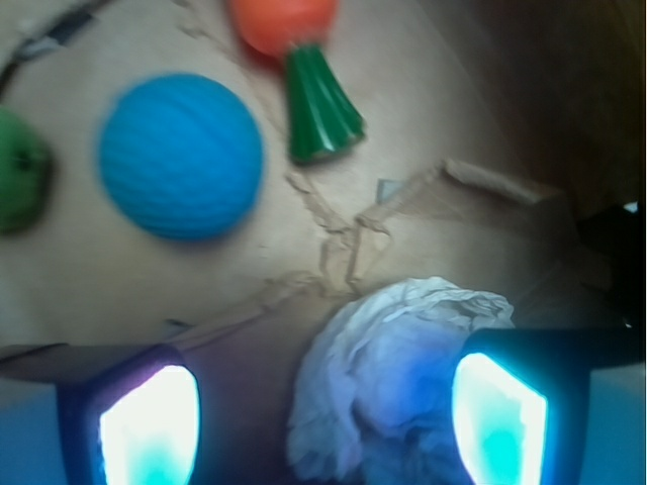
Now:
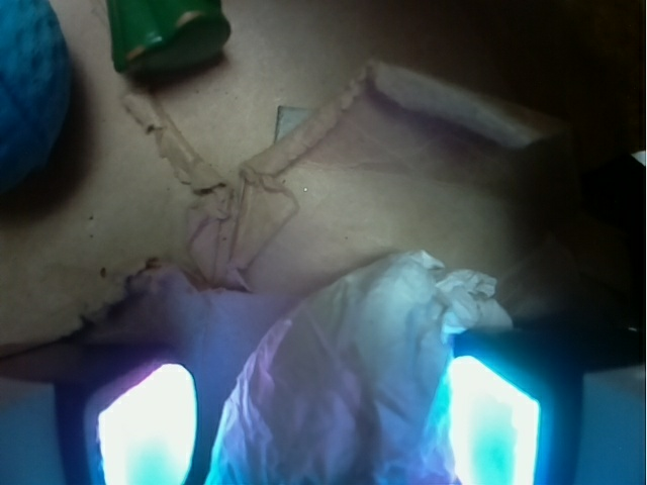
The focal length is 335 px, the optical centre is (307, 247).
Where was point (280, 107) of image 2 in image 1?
[380, 179]
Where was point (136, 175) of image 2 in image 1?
[293, 220]
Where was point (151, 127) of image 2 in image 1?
[303, 191]
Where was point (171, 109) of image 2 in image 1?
[314, 180]
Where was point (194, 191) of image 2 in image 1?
[328, 231]
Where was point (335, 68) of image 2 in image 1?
[414, 155]
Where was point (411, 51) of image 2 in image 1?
[462, 143]
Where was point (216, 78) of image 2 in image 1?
[343, 161]
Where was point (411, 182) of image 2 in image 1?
[464, 226]
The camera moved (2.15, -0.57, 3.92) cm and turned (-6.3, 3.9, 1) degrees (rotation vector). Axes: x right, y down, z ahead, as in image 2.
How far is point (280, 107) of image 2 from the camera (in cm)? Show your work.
Match in image 1: (380, 179)
Lens distortion: small
Corrected for the turn = (380, 179) rotated by (6.3, -3.9, -1) degrees = (357, 140)
Disparity in x = 357 - 280 = 77 px
Pixels from centre = 357 - 307 = 50 px
Depth = (focal length * move right - pixels from centre * move ahead) / disparity = (335 * 2.15 - 50 * 3.92) / 77 = (720.25 - 196) / 77 = 524.25 / 77 = 6.8 cm
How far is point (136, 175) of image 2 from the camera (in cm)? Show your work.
Match in image 1: (293, 220)
Lens distortion: small
Corrected for the turn = (293, 220) rotated by (6.3, -3.9, -1) degrees = (269, 183)
Disparity in x = 269 - 136 = 133 px
Pixels from centre = 269 - 307 = -38 px
Depth = (focal length * move right - pixels from centre * move ahead) / disparity = (335 * 2.15 - (-38) * 3.92) / 133 = (720.25 - (-148.96)) / 133 = 869.21 / 133 = 6.5 cm
